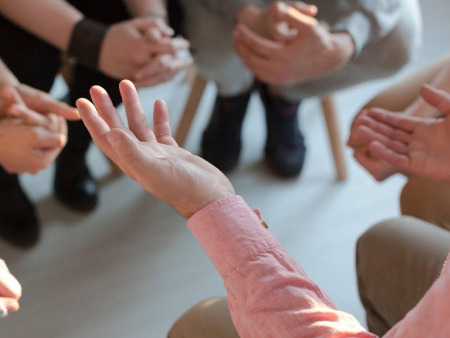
please estimate depth for the bracelet
Answer: 1.16 metres
